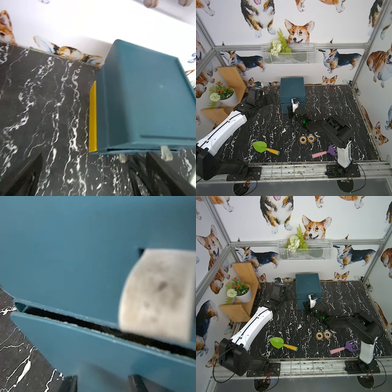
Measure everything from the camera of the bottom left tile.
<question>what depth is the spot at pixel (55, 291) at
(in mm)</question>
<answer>About 90 millimetres from the camera.</answer>
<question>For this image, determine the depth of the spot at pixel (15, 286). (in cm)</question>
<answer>Its depth is about 10.4 centimetres.</answer>
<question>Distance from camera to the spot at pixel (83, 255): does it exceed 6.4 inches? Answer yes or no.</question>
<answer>no</answer>
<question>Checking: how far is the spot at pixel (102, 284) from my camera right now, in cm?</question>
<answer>Roughly 7.1 centimetres.</answer>
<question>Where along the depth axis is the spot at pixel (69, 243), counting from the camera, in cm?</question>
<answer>6.6 centimetres or so.</answer>
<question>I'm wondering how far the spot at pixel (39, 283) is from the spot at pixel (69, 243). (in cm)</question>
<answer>Around 3.2 centimetres.</answer>
